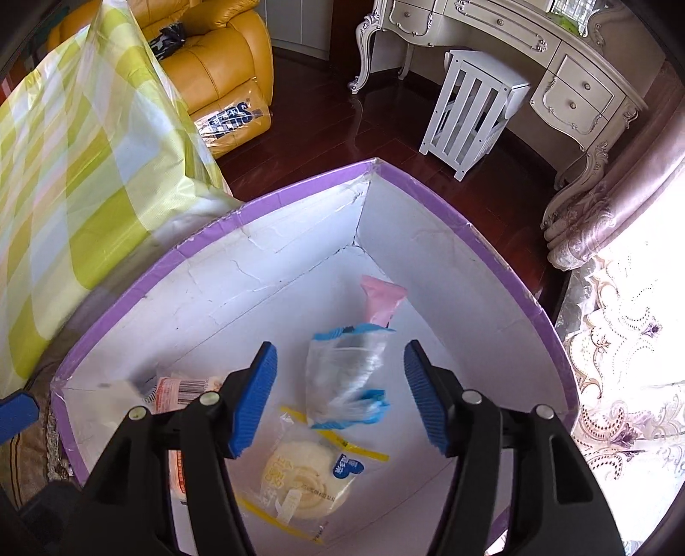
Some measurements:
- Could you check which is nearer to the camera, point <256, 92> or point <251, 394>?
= point <251, 394>
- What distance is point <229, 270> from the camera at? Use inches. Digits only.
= 7.0
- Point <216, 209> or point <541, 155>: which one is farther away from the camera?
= point <541, 155>
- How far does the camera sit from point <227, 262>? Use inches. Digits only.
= 6.7
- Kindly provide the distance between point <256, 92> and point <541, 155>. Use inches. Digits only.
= 57.3
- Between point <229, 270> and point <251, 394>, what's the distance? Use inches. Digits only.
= 4.7
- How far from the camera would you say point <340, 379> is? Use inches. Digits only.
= 6.7
